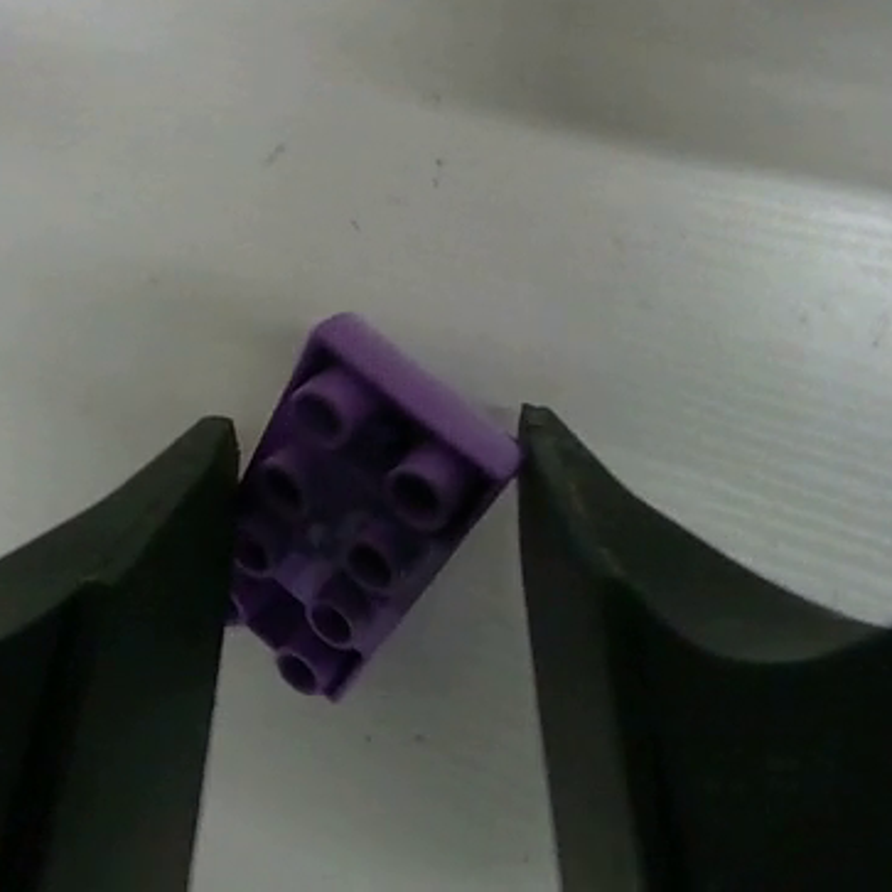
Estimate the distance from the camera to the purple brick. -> around 138 mm
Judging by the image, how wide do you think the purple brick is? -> around 32 mm
